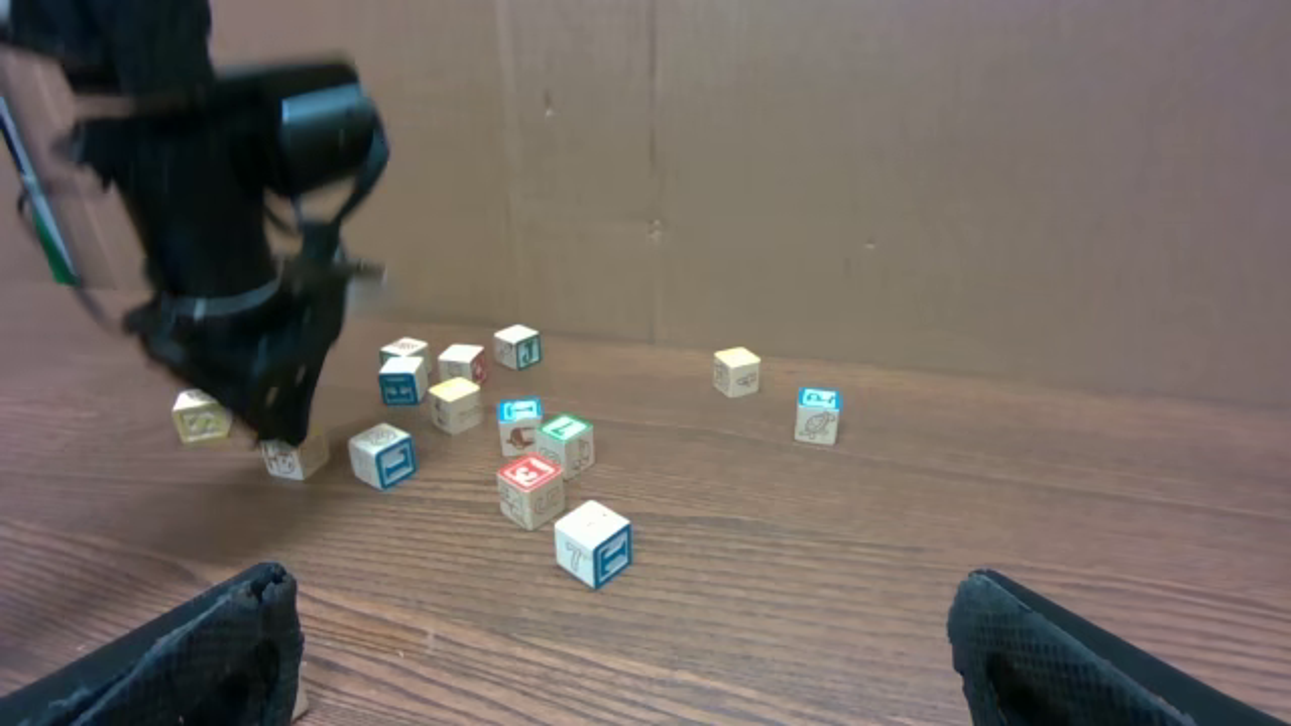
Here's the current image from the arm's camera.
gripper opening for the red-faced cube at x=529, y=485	4.1 cm
